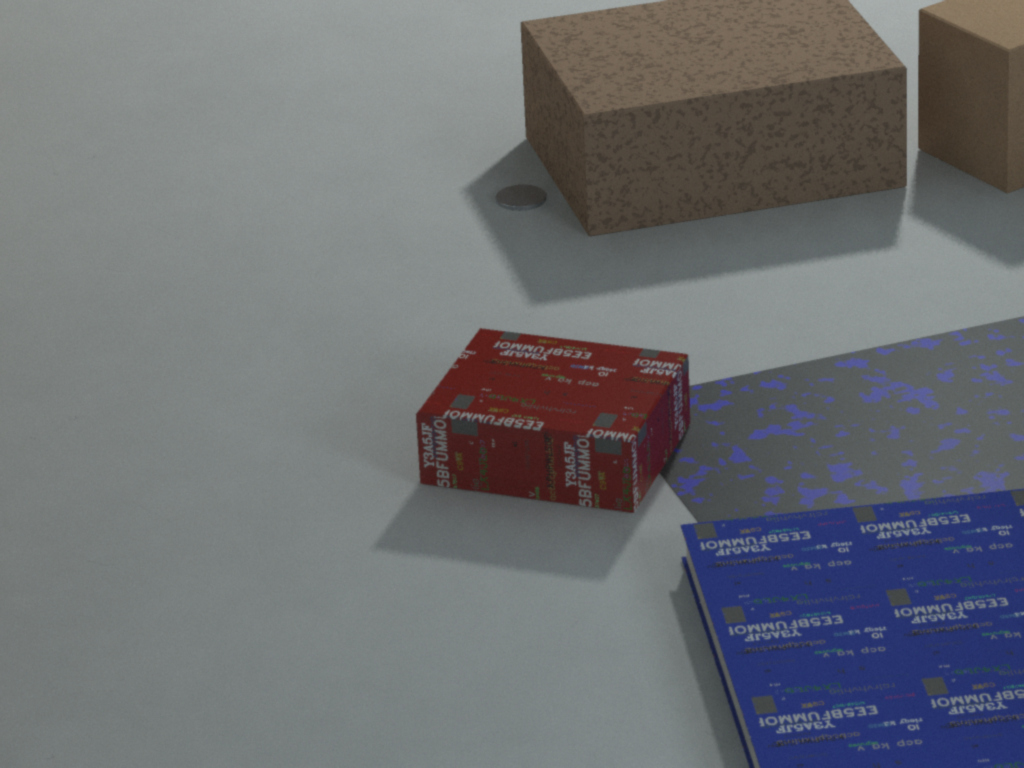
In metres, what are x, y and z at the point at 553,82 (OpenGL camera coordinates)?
(0.017, 0.124, -1.694)

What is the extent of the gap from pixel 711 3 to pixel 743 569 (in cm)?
39.8

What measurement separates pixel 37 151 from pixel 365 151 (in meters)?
0.142

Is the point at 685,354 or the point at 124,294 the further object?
the point at 124,294

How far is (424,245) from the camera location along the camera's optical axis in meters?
1.678

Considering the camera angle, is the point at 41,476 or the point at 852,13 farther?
the point at 852,13

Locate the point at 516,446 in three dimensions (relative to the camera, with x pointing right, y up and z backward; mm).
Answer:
(2, -22, -1483)

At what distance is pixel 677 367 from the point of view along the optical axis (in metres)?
1.512

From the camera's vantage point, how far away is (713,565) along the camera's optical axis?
1419 mm

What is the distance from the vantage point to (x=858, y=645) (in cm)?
137.0

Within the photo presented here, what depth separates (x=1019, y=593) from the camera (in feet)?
4.573

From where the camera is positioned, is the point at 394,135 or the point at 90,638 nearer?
the point at 90,638

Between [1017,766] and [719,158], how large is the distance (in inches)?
17.14

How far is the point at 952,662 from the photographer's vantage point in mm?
1358

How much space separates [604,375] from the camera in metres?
1.509

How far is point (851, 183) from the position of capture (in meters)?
1.697

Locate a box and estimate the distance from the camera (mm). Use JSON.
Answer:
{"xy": [554, 420], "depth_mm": 1480}

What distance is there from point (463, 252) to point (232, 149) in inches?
5.76
